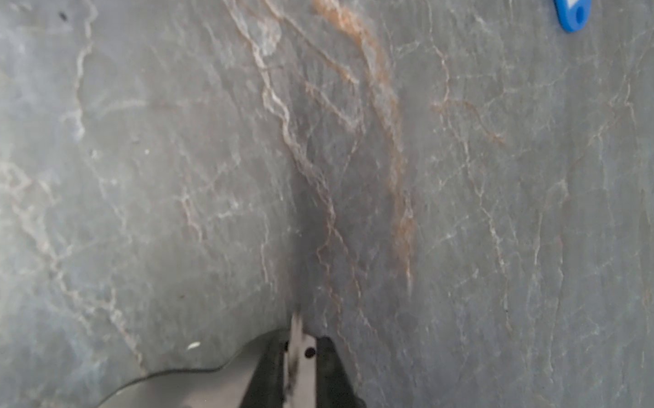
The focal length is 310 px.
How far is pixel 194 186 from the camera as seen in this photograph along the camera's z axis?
0.278ft

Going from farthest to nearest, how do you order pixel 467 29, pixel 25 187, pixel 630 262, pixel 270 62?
pixel 630 262 → pixel 467 29 → pixel 270 62 → pixel 25 187

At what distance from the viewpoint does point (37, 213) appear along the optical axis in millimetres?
69

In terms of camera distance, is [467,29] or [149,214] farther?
[467,29]

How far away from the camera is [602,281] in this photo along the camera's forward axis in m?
0.198

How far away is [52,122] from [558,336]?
0.239 metres

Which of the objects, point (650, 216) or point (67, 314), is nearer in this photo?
point (67, 314)

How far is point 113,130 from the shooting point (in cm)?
7.3

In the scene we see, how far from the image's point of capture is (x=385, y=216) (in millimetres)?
118

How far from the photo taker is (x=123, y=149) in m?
0.075

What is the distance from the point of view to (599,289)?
197 millimetres

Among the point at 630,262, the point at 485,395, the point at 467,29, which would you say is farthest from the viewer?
the point at 630,262

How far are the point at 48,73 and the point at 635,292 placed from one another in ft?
1.023

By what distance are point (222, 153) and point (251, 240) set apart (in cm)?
2.7

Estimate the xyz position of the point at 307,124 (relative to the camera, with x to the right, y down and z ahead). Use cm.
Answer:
(-0.7, -2.4, 9.8)

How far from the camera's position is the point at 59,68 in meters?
0.066

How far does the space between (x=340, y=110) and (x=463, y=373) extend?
12.5 centimetres

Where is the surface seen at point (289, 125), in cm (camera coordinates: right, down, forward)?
(-1.2, -2.3, 9.5)

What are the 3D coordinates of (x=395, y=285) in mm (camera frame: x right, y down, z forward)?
(26, 29, 125)

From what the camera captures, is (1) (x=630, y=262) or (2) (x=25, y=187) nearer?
(2) (x=25, y=187)

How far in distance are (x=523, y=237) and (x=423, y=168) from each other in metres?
0.071

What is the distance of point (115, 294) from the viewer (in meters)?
0.080

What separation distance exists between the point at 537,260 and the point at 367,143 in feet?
0.377
